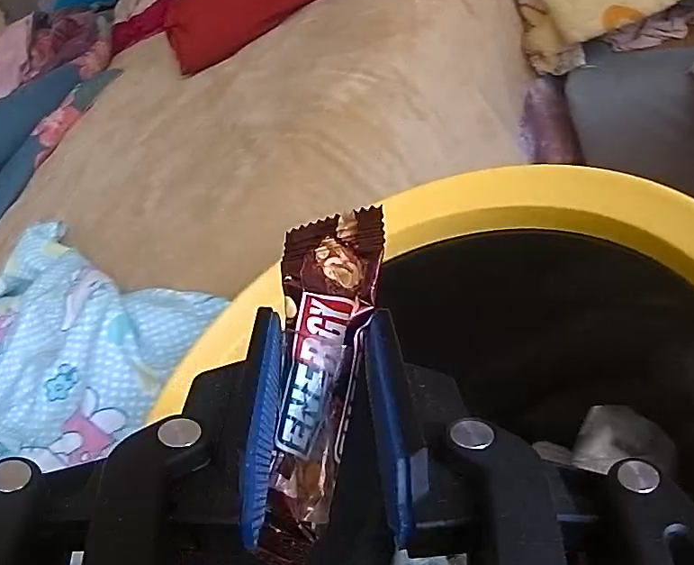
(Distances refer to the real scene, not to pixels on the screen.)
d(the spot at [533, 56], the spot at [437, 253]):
477 mm.
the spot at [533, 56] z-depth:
611 mm.
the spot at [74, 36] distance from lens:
1144 mm.
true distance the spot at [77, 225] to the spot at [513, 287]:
528 mm.
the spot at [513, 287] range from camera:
255 mm.
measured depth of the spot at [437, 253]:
257 mm.
